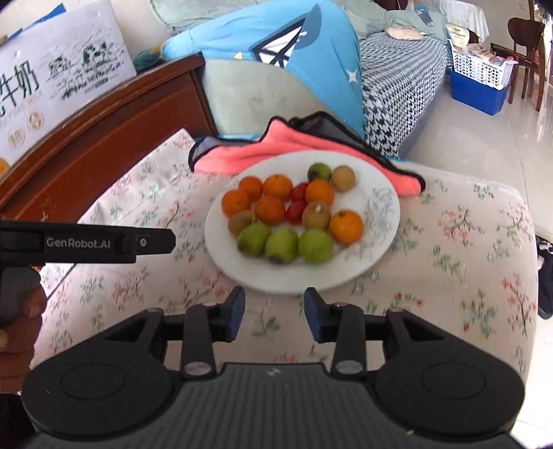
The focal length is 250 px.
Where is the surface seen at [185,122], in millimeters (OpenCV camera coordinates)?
(-173, -218, 457)

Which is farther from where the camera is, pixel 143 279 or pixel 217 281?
pixel 143 279

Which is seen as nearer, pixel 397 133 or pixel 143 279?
pixel 143 279

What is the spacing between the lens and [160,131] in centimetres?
42.0

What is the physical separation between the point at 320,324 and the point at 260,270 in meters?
0.14

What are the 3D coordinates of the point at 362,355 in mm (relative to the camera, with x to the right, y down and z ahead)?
(24, 33, 61)

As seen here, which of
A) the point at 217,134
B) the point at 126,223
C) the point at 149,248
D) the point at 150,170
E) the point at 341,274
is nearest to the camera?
the point at 149,248

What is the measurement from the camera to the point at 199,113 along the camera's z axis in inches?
18.71

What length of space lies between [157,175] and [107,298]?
0.23 metres

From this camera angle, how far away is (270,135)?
0.37m

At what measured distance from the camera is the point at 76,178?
0.32 m

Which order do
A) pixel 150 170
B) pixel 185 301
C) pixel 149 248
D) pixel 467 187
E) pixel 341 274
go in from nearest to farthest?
pixel 149 248 → pixel 341 274 → pixel 185 301 → pixel 467 187 → pixel 150 170

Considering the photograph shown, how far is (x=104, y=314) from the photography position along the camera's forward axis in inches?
9.23

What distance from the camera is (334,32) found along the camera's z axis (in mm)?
256

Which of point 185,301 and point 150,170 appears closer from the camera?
point 185,301

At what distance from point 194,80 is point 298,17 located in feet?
0.86

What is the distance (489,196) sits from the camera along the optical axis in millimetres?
231

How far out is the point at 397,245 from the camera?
0.730 ft

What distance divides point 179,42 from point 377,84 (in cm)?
42.2

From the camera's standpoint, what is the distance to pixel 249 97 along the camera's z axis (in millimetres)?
416

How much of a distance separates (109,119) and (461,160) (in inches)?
44.30

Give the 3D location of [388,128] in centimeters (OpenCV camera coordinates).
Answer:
(21.0, -18.9, 40.5)

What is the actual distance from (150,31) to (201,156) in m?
0.61
